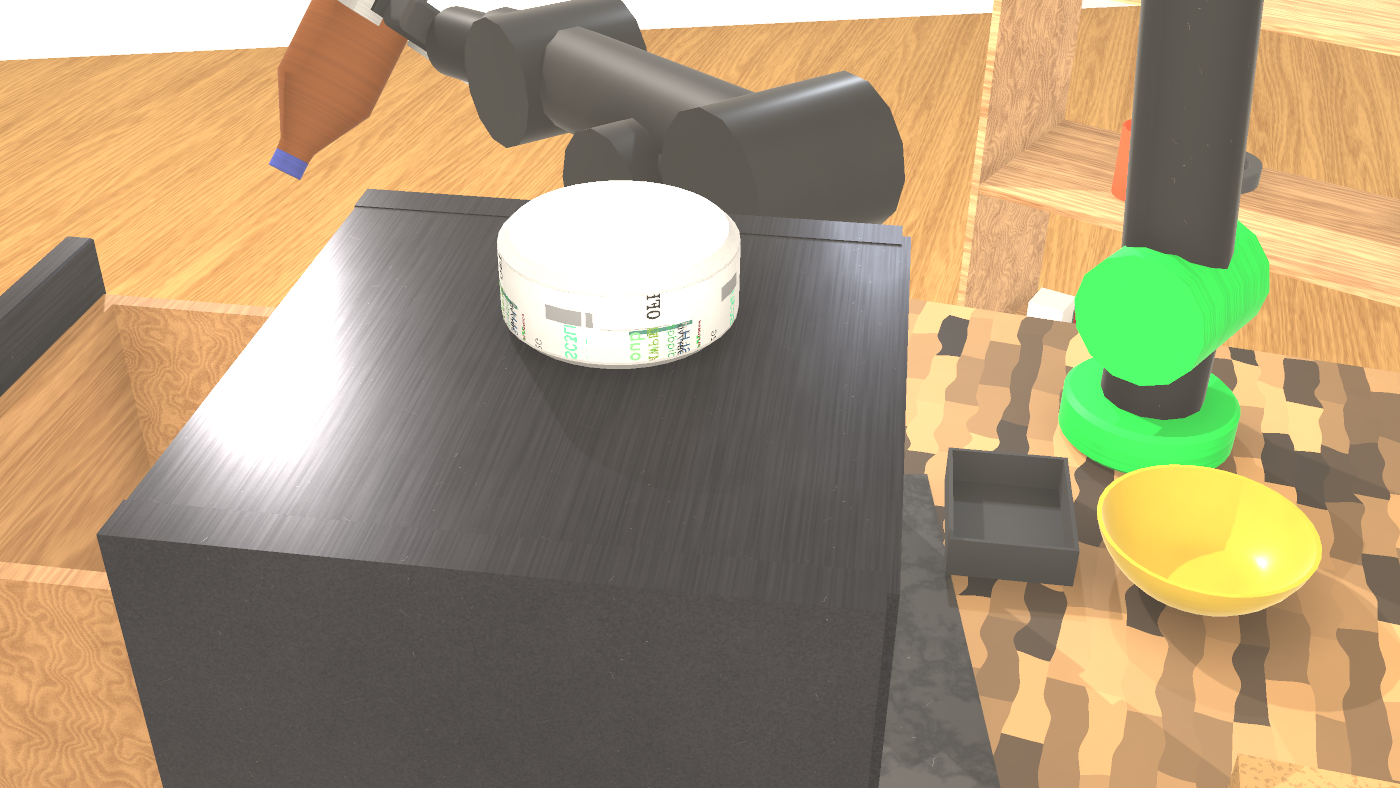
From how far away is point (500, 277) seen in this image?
1.668 ft

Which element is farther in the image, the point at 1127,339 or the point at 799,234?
the point at 1127,339

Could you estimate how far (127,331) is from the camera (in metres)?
0.629

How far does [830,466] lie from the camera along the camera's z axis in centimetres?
45.1

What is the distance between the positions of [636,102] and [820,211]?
178 mm

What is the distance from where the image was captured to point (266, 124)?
3441 millimetres

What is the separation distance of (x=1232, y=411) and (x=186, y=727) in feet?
2.586

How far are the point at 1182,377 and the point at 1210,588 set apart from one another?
159 mm

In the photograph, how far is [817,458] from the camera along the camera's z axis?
0.454 meters

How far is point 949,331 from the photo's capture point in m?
1.189

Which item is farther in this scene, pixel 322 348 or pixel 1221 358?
pixel 1221 358

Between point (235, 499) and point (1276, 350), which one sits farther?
point (1276, 350)

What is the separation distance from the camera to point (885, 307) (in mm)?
536

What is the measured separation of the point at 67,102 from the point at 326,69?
262.1 cm

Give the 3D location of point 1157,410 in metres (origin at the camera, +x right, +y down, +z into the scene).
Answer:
(0.317, 0.011, 1.015)

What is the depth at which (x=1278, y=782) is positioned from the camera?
0.696 metres

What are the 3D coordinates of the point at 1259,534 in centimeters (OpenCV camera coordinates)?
(35.8, 9.0, 93.7)
